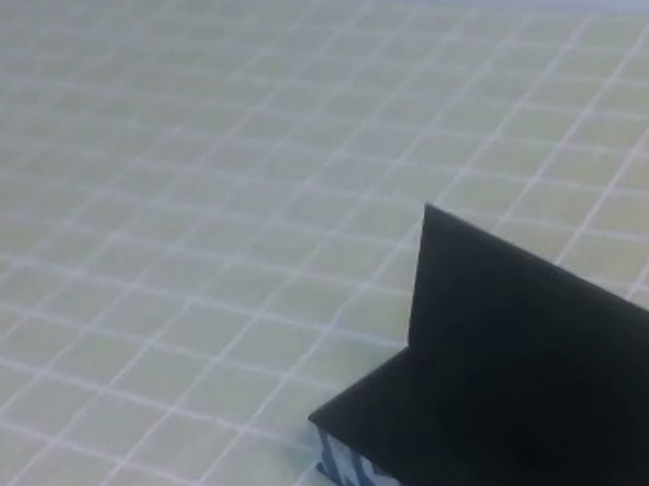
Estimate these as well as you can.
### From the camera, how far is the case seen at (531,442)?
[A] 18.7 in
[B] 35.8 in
A

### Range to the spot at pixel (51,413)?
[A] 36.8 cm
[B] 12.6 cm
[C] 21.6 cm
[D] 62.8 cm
D

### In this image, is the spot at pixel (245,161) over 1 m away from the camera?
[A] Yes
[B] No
B

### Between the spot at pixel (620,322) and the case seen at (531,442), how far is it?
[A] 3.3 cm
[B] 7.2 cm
B

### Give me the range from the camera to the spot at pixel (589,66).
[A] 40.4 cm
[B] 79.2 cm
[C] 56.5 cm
B

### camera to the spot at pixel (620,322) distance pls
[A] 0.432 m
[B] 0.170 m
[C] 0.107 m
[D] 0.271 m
A

